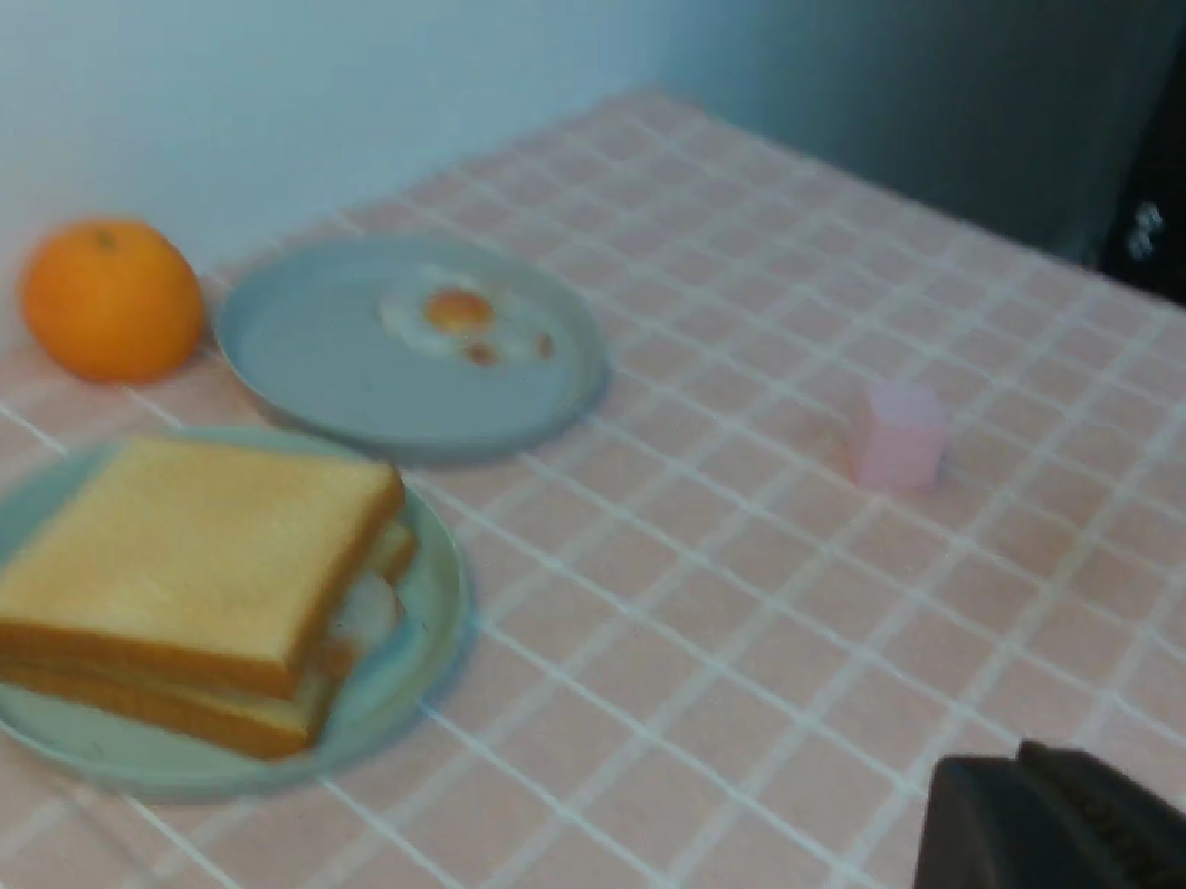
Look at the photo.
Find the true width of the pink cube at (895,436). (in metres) 0.042 metres or so.
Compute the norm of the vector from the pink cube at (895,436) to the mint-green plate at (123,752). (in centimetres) Straight line: 35.4 centimetres.
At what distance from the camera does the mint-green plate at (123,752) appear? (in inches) 17.1 inches, roughly.
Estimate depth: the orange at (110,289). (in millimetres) It's about 572 millimetres away.
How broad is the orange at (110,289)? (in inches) Close to 3.1 inches.
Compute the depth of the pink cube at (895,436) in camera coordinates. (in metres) Maybe 0.576 metres.
